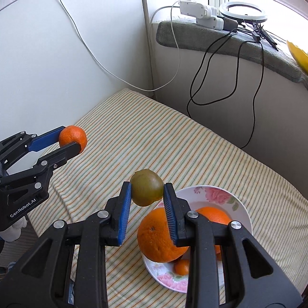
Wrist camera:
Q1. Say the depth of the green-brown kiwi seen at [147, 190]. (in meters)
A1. 0.118 metres

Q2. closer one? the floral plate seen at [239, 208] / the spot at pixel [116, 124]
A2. The floral plate seen at [239, 208]

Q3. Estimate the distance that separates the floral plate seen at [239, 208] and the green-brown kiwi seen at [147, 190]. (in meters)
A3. 0.178 metres

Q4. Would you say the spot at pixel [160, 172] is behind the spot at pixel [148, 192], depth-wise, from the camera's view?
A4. Yes

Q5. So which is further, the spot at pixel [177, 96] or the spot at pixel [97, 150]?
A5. The spot at pixel [177, 96]

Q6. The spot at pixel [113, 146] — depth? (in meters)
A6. 0.313 metres

